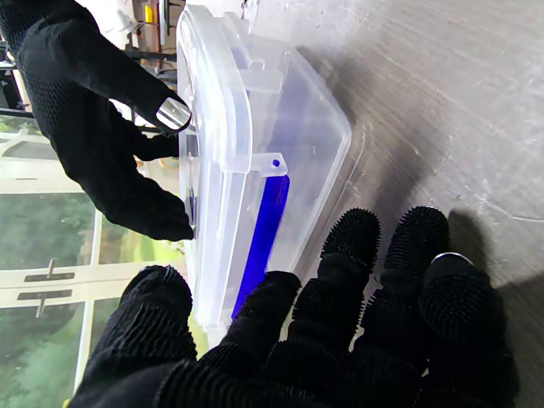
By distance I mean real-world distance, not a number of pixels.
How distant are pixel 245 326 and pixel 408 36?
12.8cm

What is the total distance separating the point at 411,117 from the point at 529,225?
0.188 feet

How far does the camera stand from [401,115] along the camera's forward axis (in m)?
0.13

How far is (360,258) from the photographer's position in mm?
121

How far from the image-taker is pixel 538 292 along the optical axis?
0.08 metres

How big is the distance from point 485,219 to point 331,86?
0.356 ft

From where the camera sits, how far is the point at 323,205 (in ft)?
0.62

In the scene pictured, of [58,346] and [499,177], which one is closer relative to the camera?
[499,177]

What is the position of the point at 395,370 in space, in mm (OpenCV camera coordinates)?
(36, 49, 88)

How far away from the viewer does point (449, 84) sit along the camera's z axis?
0.346ft

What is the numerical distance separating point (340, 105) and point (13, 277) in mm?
588

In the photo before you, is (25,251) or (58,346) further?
(25,251)

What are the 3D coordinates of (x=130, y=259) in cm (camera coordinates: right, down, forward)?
(-26.9, 10.7, 59.1)

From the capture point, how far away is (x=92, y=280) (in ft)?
1.74

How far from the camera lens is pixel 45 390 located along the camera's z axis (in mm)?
382

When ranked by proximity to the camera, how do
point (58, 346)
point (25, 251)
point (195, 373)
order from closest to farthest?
point (195, 373) < point (58, 346) < point (25, 251)

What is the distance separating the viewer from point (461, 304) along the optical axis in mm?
82
